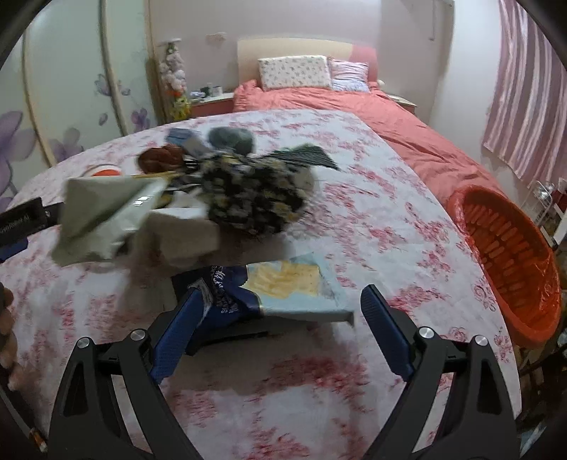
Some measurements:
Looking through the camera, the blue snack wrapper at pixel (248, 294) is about 10.9 cm away.
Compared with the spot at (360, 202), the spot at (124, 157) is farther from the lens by 9.8 cm.
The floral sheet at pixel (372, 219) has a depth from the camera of 18.7 cm.
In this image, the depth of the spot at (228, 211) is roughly 13.0 cm.
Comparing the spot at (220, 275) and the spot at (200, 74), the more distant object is the spot at (200, 74).
